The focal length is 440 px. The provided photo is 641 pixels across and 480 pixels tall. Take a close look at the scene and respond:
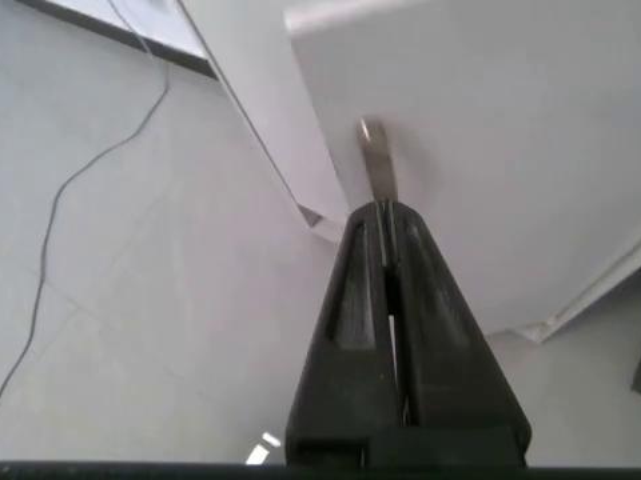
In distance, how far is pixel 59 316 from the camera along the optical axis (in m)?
1.186

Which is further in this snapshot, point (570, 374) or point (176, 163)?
point (176, 163)

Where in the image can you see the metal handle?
(373,154)

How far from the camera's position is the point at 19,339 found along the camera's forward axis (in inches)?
47.05

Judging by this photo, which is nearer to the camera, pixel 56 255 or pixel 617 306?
pixel 617 306

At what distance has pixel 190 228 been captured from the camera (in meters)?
1.161

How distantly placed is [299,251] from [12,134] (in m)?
1.134

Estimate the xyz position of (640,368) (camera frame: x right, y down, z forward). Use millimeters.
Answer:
(597, 241, 766)

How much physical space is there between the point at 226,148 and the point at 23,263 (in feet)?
2.151

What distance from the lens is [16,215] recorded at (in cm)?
136.0

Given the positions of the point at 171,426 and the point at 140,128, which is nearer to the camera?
the point at 171,426

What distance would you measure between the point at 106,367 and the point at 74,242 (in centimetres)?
38.2

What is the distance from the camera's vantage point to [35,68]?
1614 mm

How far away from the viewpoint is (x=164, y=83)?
139.8 centimetres

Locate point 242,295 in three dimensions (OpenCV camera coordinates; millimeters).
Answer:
(-181, 130, 1046)

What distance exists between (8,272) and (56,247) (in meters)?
0.158

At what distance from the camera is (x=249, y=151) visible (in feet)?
3.993

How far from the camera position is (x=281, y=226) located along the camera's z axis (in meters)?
1.098
